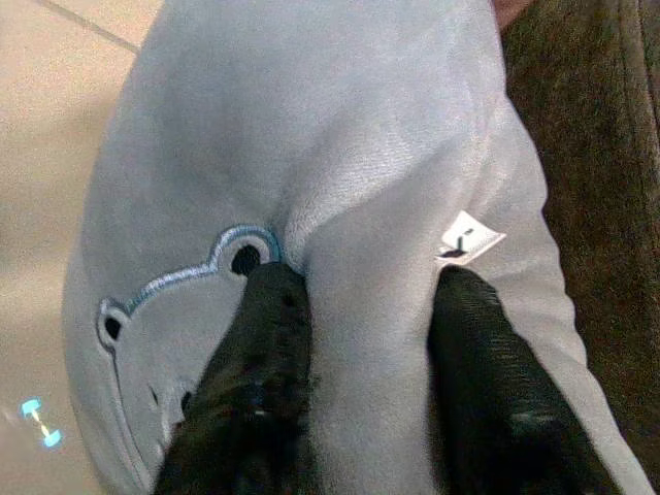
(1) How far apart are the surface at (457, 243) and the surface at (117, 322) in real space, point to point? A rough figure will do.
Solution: about 10 cm
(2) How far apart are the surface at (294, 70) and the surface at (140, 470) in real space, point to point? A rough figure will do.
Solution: about 14 cm
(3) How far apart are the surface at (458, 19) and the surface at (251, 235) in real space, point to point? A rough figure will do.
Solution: about 7 cm
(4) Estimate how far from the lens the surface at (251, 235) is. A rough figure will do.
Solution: about 11 cm
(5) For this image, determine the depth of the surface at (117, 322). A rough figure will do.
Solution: about 13 cm
